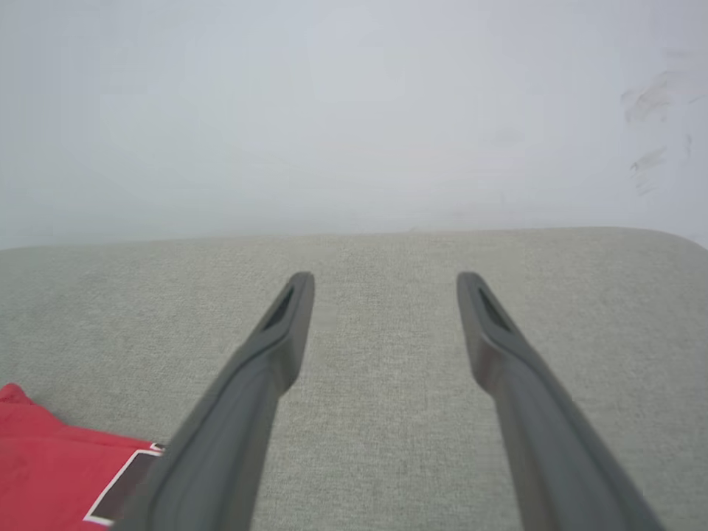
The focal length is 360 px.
Input: From the camera, how far is the garment at pixel (15, 471)?
Output: 22cm.
Input: I'd like to know how much farther the point at (294, 217) is than the point at (450, 169) from where the camera is.
Output: 9cm.
Input: If you stretched a string from the garment at pixel (15, 471) straight to the point at (542, 313), how long would it be?
Output: 38cm.
Input: quick q: the point at (542, 313) under 10cm from the cam? Write 1 for yes and 0 for no.
Output: 0
Input: How far is the point at (405, 151) from me, looking through this camera?
Output: 54cm.
Input: Which has the larger distance to the camera, the point at (1, 185) or the point at (615, 89)?
Output: The point at (1, 185).
